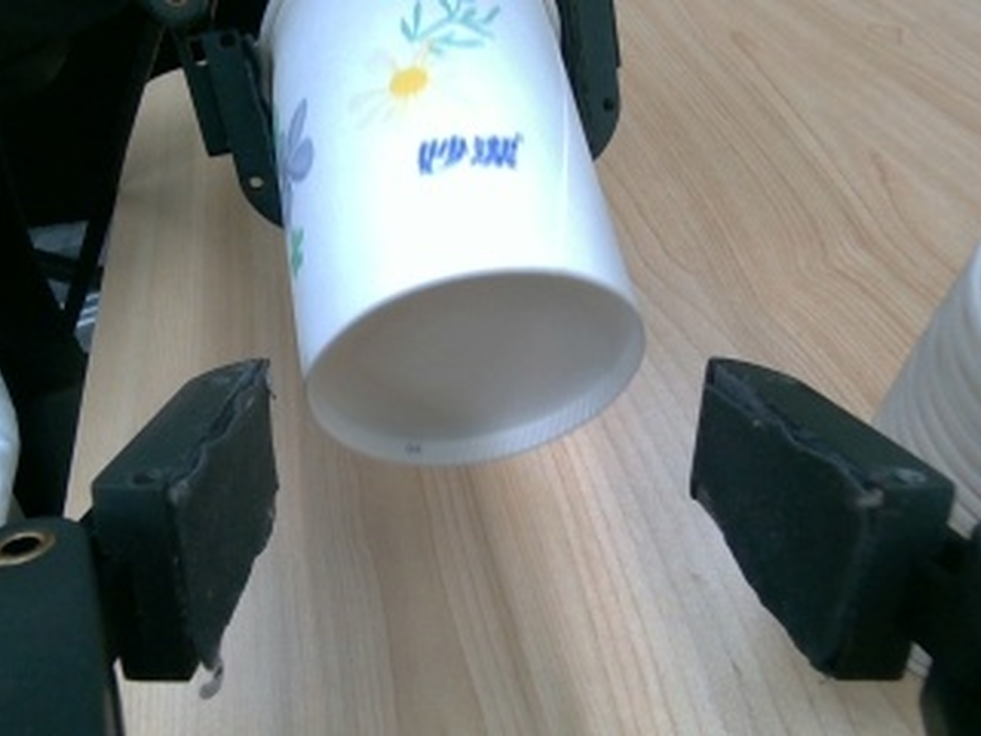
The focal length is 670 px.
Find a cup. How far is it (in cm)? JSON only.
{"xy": [470, 329], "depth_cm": 10.2}
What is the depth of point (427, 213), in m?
0.097
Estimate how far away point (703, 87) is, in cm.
32.9
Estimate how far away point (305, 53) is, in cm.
11.7
